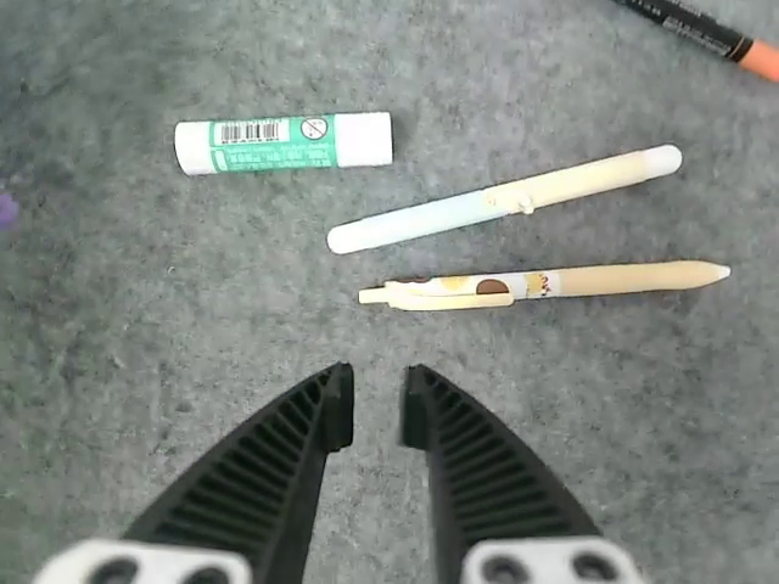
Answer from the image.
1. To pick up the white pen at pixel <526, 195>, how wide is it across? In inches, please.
about 0.4 inches
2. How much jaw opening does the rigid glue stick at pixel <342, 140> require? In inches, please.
about 0.7 inches
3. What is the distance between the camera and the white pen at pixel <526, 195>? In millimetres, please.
about 215 millimetres
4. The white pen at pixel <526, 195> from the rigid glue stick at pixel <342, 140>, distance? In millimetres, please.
about 75 millimetres
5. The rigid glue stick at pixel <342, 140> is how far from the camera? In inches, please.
about 8.4 inches
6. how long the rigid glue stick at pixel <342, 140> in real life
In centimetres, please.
about 8.4 centimetres
